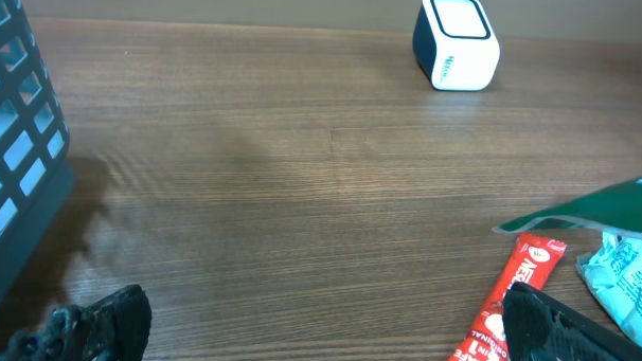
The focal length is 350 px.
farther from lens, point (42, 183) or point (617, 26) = point (617, 26)
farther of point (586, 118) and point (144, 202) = point (586, 118)
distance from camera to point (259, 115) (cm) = 38.5
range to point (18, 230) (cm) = 22.2
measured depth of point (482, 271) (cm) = 26.4
